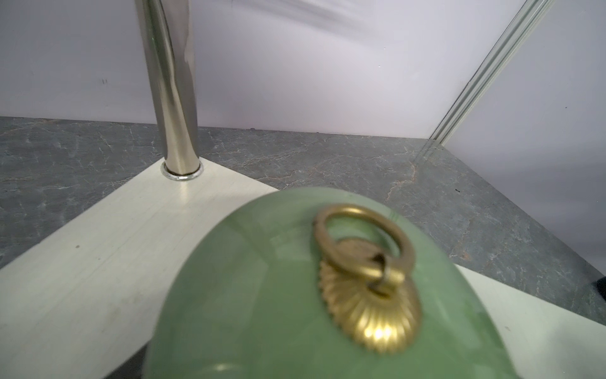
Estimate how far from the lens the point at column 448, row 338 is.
roughly 68 mm
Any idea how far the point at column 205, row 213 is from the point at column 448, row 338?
roughly 150 mm
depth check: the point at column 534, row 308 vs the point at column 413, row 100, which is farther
the point at column 413, row 100
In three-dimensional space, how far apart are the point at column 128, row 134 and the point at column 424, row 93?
roughly 620 mm
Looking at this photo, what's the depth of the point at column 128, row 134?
roughly 280 mm
